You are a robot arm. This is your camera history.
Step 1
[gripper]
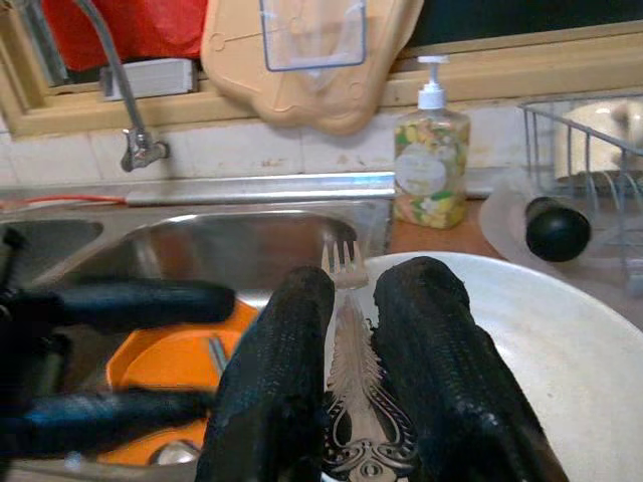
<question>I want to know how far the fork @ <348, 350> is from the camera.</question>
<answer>Its depth is about 10.5 cm.</answer>
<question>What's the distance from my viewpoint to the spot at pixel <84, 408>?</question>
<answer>12.6 cm, roughly.</answer>
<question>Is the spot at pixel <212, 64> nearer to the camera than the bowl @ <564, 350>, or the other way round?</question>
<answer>It's the bowl @ <564, 350>.</answer>
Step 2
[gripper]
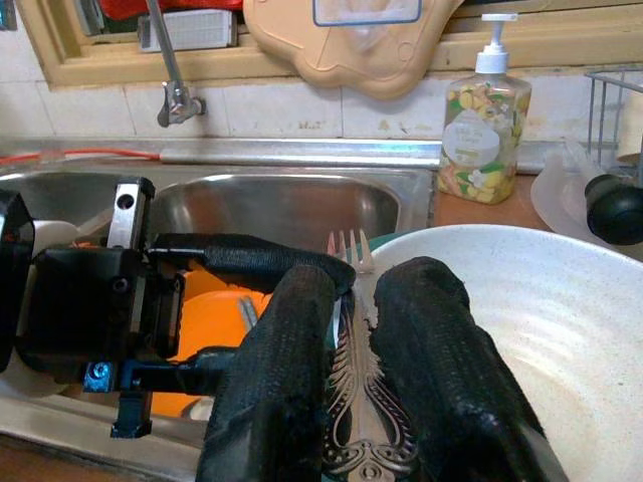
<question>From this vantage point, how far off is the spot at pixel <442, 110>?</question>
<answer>Close to 52.9 cm.</answer>
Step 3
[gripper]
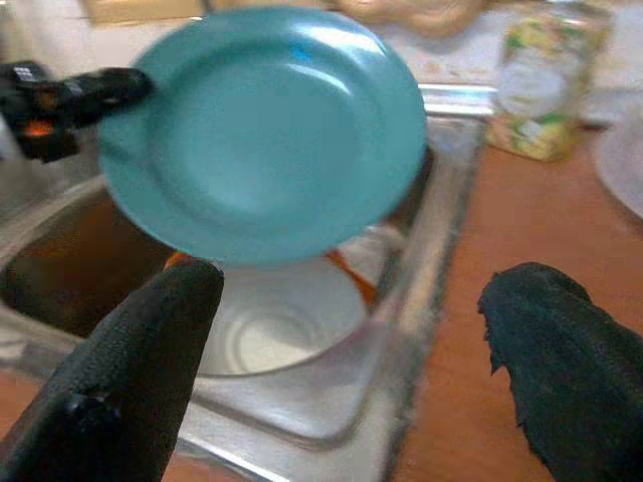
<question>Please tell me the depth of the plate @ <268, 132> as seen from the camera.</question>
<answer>That's 30.4 cm.</answer>
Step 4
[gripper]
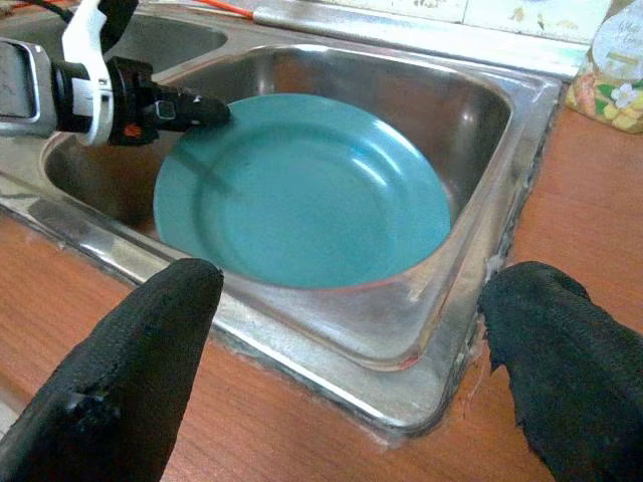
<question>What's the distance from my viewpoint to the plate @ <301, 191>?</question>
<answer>Looks like 33.5 cm.</answer>
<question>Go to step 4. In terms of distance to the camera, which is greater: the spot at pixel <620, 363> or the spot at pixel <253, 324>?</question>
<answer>The spot at pixel <253, 324>, it's more distant.</answer>
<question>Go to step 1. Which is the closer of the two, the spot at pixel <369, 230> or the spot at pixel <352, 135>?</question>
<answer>Pretty sure it's the spot at pixel <369, 230>.</answer>
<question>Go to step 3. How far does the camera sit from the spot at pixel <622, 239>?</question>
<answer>It's roughly 27.2 cm from the lens.</answer>
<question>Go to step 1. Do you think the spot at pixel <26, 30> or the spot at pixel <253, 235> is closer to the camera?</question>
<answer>The spot at pixel <253, 235>, it seems.</answer>
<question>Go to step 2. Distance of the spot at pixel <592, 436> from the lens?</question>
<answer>Estimated at 17.5 cm.</answer>
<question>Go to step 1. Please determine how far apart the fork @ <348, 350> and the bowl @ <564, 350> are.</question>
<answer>Straight line: 14.7 cm.</answer>
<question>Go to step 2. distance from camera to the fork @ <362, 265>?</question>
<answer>Maybe 19.7 cm.</answer>
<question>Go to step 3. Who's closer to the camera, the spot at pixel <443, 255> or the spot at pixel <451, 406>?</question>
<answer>The spot at pixel <451, 406> is the nearer one.</answer>
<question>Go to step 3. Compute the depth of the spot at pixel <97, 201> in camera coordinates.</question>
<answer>Depth: 44.5 cm.</answer>
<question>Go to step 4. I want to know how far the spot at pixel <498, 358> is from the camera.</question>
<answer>9.2 cm.</answer>
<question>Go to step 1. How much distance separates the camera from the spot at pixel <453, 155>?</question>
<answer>41.9 cm.</answer>
